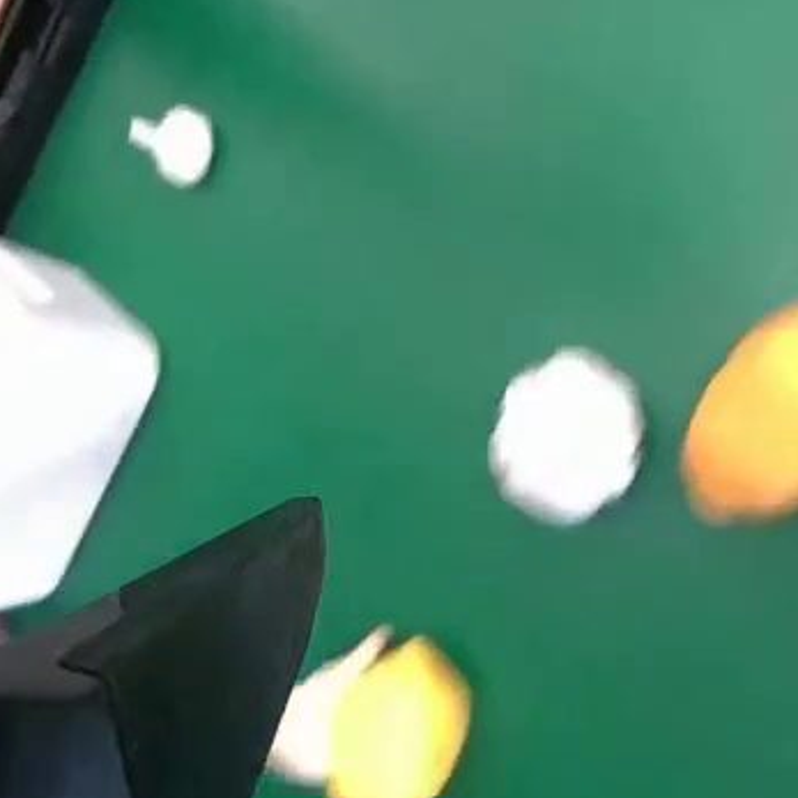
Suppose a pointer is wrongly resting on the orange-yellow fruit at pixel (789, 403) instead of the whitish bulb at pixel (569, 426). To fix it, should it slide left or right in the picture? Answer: left
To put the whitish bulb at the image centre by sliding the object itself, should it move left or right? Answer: left
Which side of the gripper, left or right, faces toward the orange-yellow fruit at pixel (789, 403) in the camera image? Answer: right
